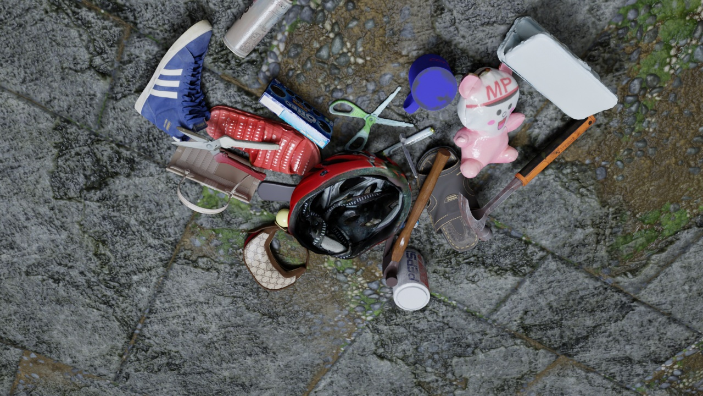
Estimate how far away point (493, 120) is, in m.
0.906
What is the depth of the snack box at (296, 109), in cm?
96.1
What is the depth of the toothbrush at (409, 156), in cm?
94.1
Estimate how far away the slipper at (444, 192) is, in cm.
105.6
